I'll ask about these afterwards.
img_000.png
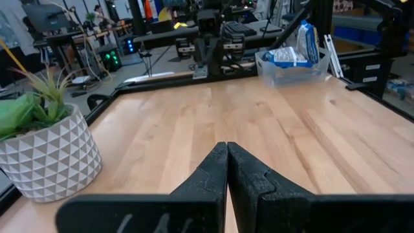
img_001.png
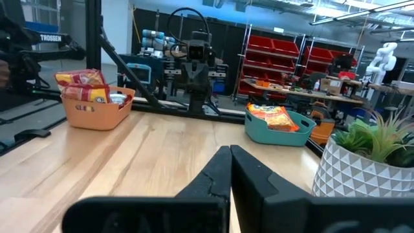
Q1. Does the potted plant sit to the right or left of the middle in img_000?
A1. left

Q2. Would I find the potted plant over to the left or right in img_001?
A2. right

